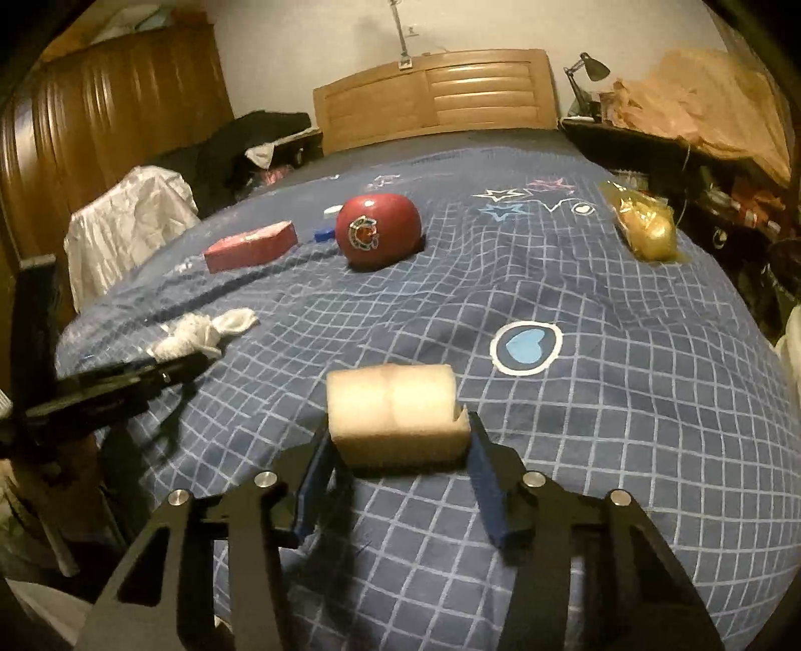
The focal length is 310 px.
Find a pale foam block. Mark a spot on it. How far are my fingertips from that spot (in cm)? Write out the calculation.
Where the fingertips would meet: pixel (402, 424), depth ~ 12.9 cm
Pale foam block: pixel (390, 414), depth ~ 10.1 cm
Forward = object depth - fingertip depth = 10.1 - 12.9 = -2.8 cm
Right of the fingertips ~ -0.4 cm
Down from the fingertips ~ -1.1 cm
Distance = sqrt(forward**2 + right**2 + down**2) = sqrt((-2.8)**2 + (-0.4)**2 + (-1.1)**2) = 3.0 cm
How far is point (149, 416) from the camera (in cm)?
16.0
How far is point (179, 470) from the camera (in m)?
0.123
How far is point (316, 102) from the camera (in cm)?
158.4
